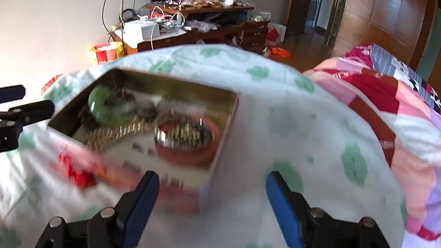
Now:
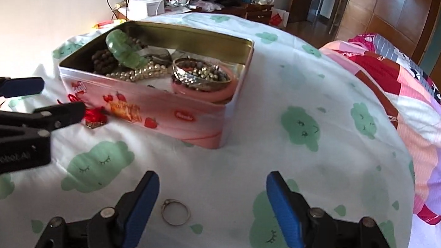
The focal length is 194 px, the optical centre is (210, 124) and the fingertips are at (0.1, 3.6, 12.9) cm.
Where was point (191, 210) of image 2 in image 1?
out of view
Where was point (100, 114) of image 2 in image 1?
[88, 178]
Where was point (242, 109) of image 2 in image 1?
[224, 169]
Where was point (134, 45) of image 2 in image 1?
[119, 99]
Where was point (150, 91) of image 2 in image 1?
[133, 157]
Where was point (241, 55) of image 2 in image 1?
[228, 103]
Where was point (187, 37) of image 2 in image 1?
[172, 85]
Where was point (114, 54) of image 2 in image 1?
[97, 119]
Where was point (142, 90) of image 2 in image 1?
[125, 156]
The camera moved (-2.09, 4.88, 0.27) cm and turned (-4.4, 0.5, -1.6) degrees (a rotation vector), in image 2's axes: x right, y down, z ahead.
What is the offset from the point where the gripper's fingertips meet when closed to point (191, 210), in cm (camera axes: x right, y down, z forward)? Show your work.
Match in image 1: out of view, so can't triangulate
Depth ≈ 12.7 cm
Right of the camera ≈ -1.4 cm
Down from the camera ≈ 6.1 cm
Offset = (right, down, depth) − fingertips = (-1.4, 6.1, 12.7) − (0.1, 3.6, 12.9) = (-1.5, 2.5, -0.2) cm
Between the fingers? no
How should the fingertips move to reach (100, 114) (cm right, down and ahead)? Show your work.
Match in image 1: (88, 178)
Lens distortion: too large to triangulate
Depth ≈ 16.8 cm
Right of the camera ≈ -10.9 cm
Down from the camera ≈ -0.9 cm
Offset = (right, down, depth) − fingertips = (-10.9, -0.9, 16.8) − (0.1, 3.6, 12.9) = (-11.0, -4.5, 3.9) cm
Between the fingers? no
